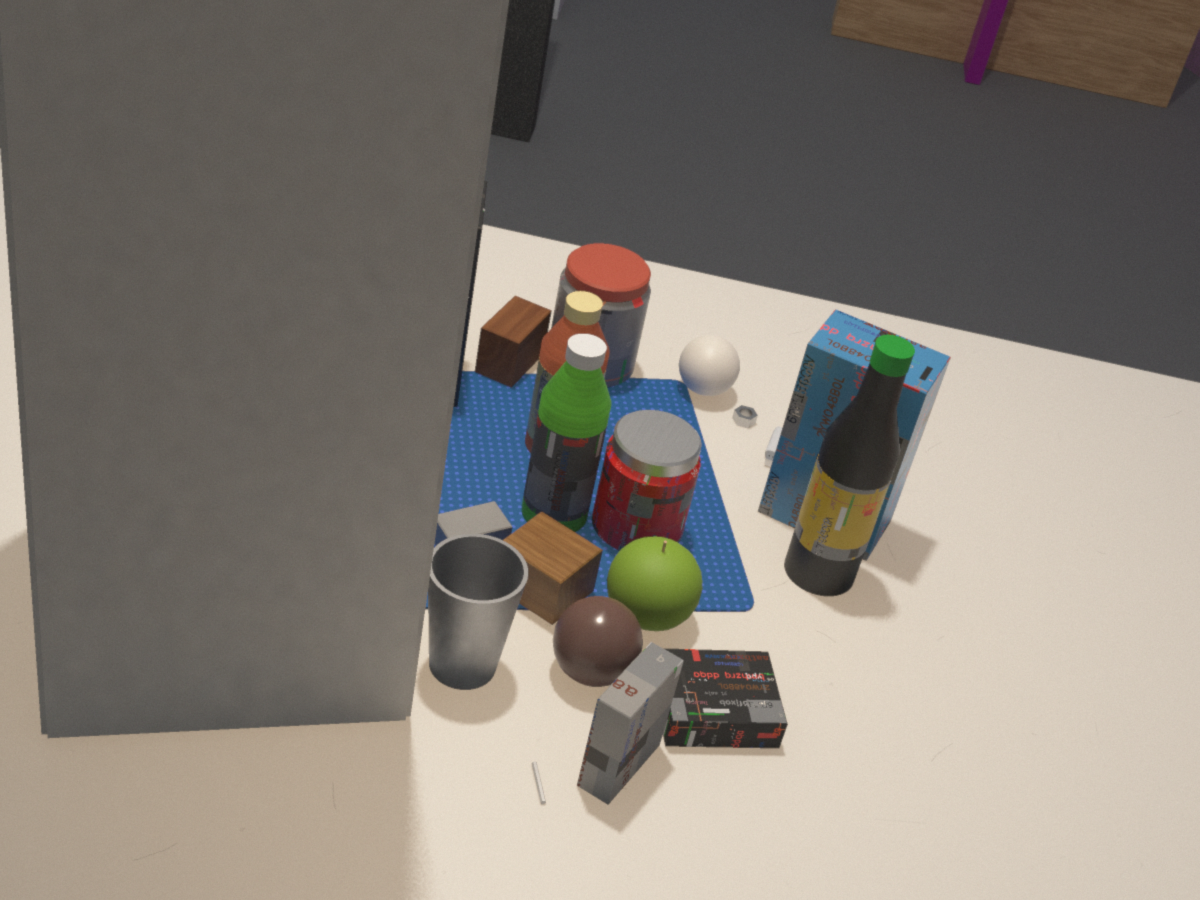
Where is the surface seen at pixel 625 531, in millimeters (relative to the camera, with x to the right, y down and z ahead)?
(20, 65, 1318)

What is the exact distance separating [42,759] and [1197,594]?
3.124 feet

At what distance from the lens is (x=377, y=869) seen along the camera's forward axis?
1.066 meters

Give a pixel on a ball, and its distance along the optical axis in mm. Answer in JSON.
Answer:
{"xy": [596, 640], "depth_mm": 1179}

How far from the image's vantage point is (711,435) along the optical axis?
1.487m

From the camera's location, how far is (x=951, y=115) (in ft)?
13.125

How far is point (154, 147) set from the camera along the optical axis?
33.10 inches

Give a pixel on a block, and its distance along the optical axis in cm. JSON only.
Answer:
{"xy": [512, 341], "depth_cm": 145.9}

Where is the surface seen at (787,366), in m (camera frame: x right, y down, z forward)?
(0.182, -0.081, 1.593)

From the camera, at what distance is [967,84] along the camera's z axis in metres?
4.158

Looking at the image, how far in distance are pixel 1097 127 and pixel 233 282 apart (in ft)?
11.697

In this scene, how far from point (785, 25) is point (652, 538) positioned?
3.246 meters

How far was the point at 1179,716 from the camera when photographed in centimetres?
130.1

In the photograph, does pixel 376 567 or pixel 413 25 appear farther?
pixel 376 567

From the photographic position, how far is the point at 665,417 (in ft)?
4.342

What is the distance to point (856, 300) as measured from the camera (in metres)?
3.262

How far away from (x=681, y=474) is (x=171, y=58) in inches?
23.29

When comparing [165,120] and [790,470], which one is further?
[790,470]

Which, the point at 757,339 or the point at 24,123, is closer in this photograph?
the point at 24,123
